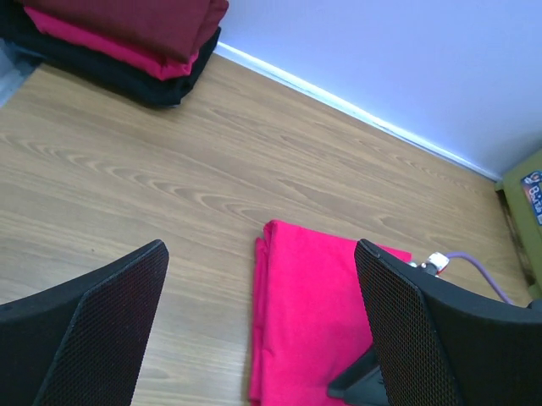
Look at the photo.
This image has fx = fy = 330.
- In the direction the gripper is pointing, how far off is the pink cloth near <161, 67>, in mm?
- Still 336 mm.
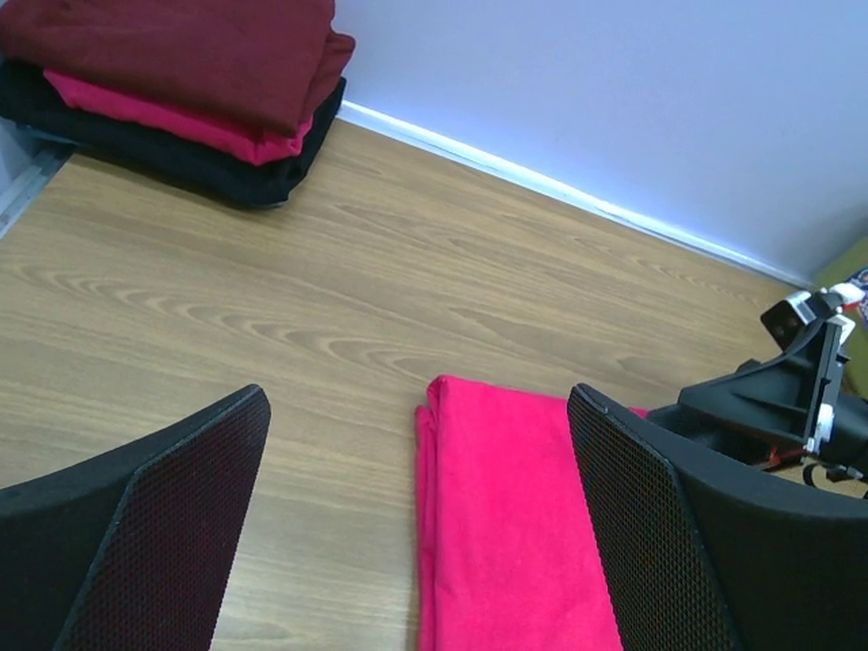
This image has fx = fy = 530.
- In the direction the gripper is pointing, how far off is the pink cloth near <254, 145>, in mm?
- Still 323 mm.
